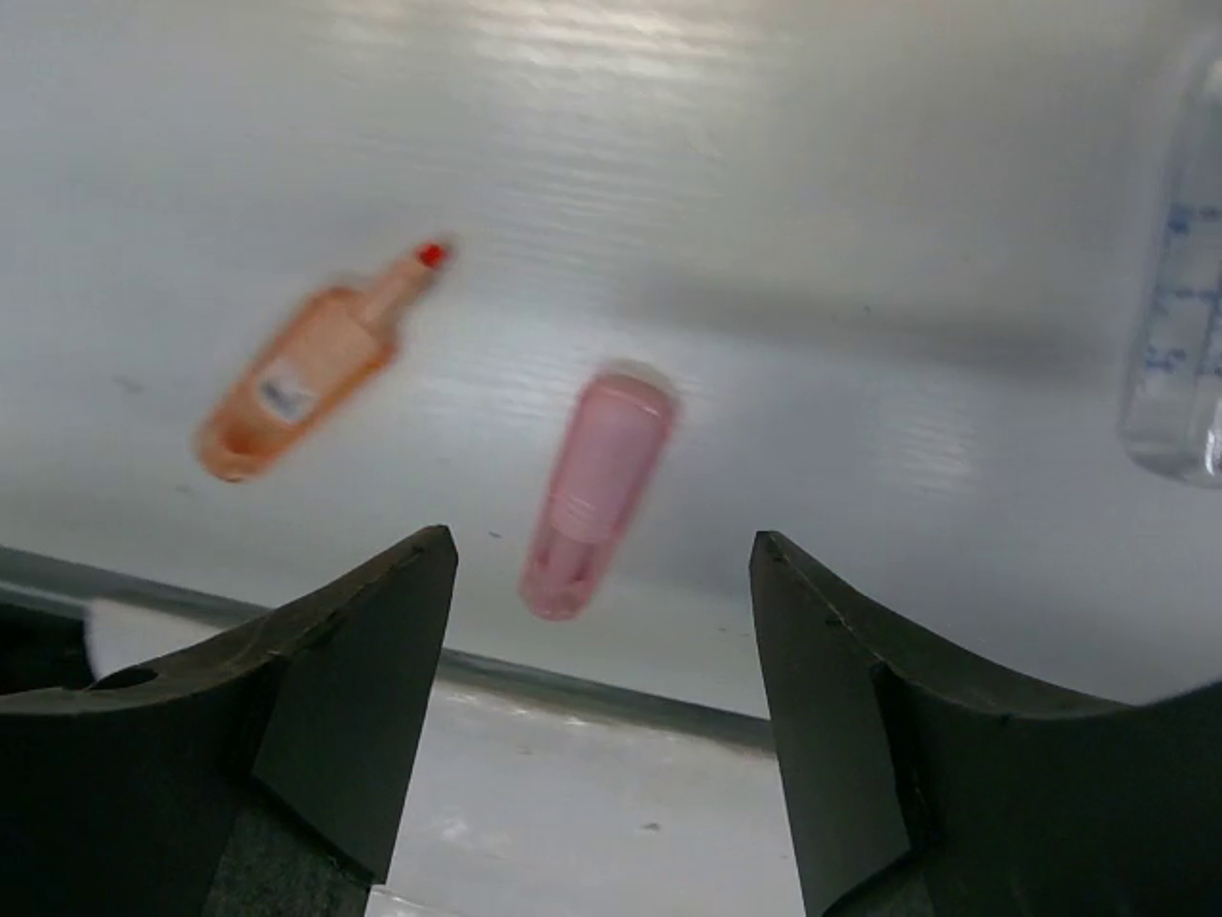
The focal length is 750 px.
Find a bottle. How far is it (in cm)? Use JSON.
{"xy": [340, 335], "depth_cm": 21.6}
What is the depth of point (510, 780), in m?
0.286
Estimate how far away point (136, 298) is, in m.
0.237
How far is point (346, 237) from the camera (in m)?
0.213
